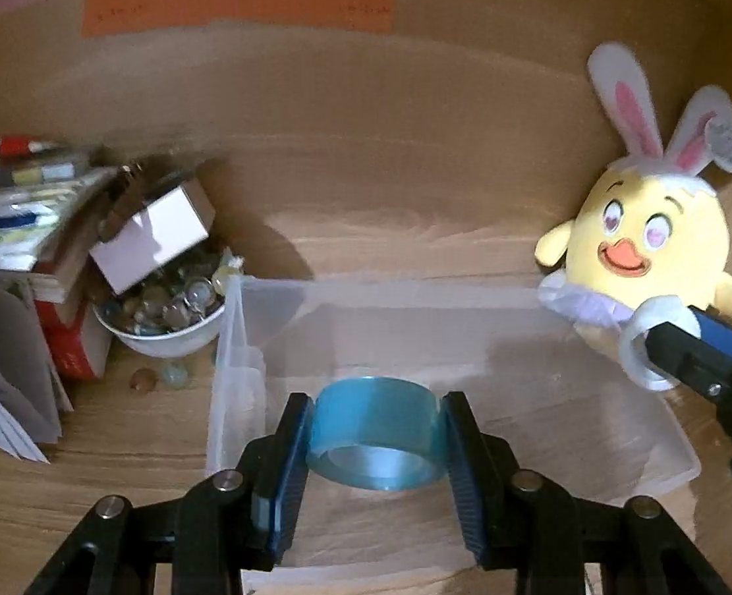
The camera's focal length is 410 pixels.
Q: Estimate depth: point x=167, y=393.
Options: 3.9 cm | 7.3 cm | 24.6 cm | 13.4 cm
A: 24.6 cm
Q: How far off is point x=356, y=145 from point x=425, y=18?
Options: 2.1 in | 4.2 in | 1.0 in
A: 4.2 in
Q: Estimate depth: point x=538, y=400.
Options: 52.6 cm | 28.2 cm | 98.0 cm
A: 28.2 cm
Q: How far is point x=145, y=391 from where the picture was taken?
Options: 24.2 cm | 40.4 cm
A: 24.2 cm
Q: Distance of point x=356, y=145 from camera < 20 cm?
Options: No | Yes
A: No
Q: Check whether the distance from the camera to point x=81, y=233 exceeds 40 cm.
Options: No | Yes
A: No
